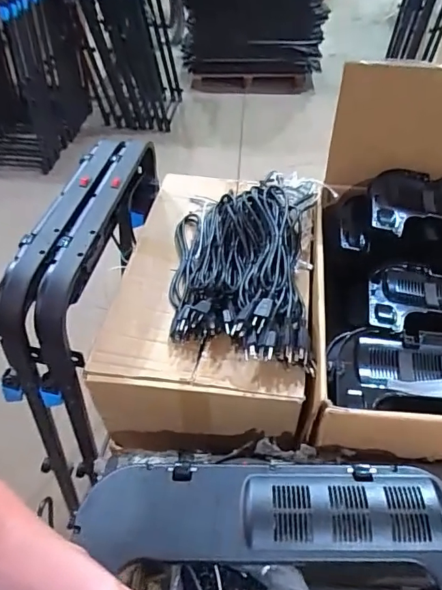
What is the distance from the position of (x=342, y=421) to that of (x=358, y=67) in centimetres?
59.2

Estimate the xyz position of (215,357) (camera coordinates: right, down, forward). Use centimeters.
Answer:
(-0.8, 9.9, 74.9)

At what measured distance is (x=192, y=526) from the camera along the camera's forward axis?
0.570 m

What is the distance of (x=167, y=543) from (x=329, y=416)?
10.12 inches

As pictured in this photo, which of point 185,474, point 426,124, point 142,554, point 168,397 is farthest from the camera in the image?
point 426,124

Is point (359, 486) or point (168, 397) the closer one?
point (359, 486)

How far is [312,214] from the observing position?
0.923 m

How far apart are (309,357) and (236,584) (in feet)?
1.069

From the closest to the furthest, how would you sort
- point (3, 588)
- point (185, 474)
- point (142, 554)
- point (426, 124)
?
point (3, 588)
point (142, 554)
point (185, 474)
point (426, 124)

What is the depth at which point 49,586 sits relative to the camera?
1.400 ft

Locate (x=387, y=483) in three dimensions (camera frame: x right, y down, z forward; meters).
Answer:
(0.214, 0.240, 0.589)

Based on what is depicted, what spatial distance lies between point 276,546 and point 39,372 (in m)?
0.443

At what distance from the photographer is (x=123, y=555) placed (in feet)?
1.810

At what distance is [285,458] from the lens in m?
0.667

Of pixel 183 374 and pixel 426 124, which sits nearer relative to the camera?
pixel 183 374

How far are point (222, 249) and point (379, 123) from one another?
40.7 centimetres

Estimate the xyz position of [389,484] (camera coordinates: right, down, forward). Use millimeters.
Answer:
(217, 242, 588)

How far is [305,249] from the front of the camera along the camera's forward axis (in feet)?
2.878

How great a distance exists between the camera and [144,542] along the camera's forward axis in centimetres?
56.0

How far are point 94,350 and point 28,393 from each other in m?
0.146

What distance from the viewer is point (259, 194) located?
84.8cm

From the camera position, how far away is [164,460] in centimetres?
63.7

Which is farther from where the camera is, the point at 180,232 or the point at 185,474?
the point at 180,232
